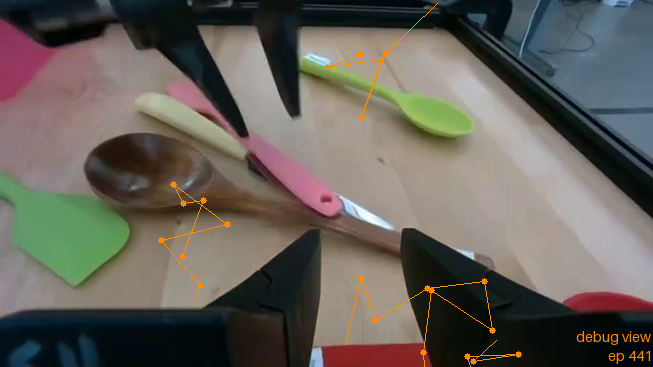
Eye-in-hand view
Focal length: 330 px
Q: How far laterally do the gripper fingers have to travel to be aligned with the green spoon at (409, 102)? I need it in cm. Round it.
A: Estimate: 6 cm to the right.
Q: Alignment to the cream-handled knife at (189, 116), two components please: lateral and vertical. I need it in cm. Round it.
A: Approximately 11 cm to the left and 2 cm up.
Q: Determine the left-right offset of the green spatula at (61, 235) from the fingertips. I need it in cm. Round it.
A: It comes to 15 cm to the left.
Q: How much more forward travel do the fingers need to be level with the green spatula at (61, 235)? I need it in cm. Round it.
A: About 5 cm.
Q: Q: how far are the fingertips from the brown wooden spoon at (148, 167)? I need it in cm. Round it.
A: My estimate: 15 cm.
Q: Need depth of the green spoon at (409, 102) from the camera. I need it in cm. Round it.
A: Maybe 27 cm.
